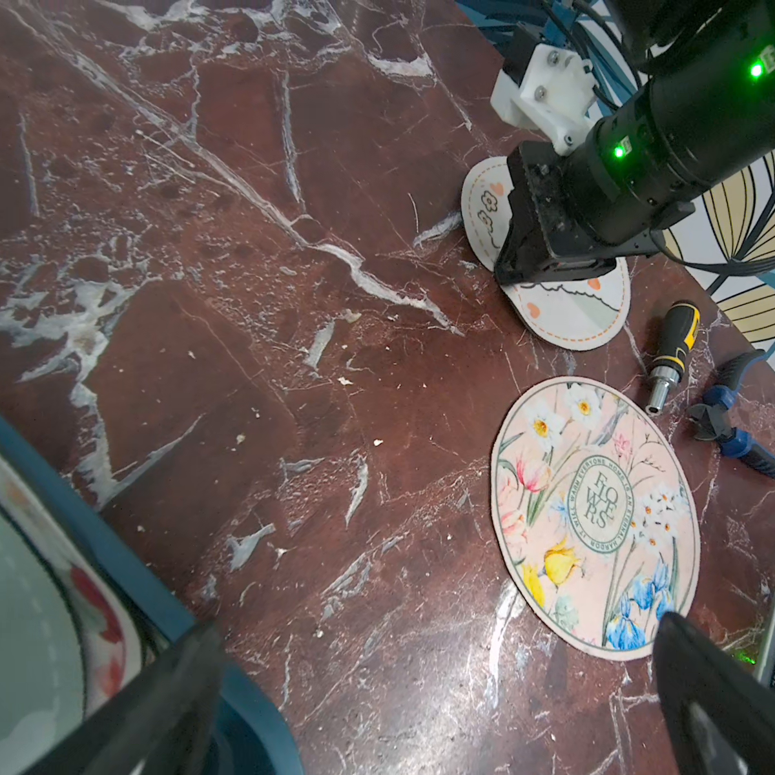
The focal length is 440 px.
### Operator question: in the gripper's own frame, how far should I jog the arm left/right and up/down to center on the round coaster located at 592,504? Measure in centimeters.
10.8 centimeters right / 11.9 centimeters down.

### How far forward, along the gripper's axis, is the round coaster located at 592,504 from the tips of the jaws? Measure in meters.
0.174 meters.

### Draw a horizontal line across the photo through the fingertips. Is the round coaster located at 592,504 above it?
Yes.

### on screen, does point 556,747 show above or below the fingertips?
Below.

